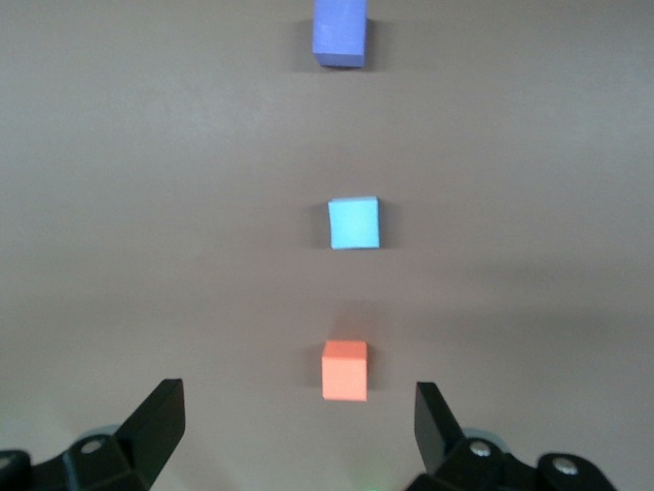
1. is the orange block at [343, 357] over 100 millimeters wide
No.
